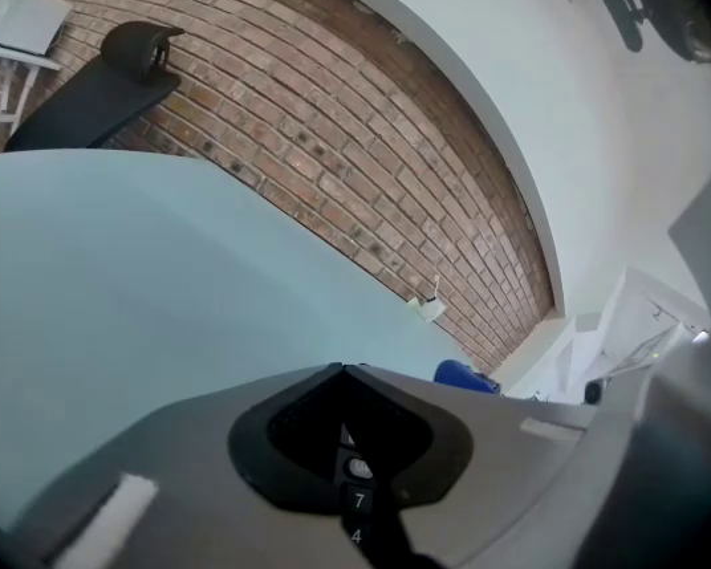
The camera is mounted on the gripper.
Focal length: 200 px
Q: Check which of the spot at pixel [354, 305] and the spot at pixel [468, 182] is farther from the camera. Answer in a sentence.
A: Looking at the spot at pixel [354, 305] and the spot at pixel [468, 182], the one further back is the spot at pixel [468, 182].
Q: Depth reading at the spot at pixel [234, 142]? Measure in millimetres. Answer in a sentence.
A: Relative to the camera, the spot at pixel [234, 142] sits at a depth of 419 millimetres.
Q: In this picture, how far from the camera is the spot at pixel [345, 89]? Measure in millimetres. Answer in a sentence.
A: Measured from the camera, the spot at pixel [345, 89] is 420 millimetres away.
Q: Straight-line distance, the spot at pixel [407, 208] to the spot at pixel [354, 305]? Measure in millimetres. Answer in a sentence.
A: A string stretched from the spot at pixel [407, 208] to the spot at pixel [354, 305] would measure 428 millimetres.
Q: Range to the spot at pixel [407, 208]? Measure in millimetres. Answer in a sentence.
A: From the look of it, the spot at pixel [407, 208] is 631 millimetres from the camera.
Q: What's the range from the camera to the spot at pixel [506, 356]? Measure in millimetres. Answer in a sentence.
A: From the viewpoint of this photo, the spot at pixel [506, 356] is 1319 millimetres away.
